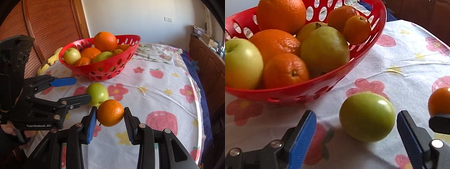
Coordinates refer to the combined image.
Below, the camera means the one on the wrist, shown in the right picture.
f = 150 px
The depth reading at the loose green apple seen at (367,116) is 13.1 centimeters.
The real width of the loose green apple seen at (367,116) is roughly 5.4 centimeters.
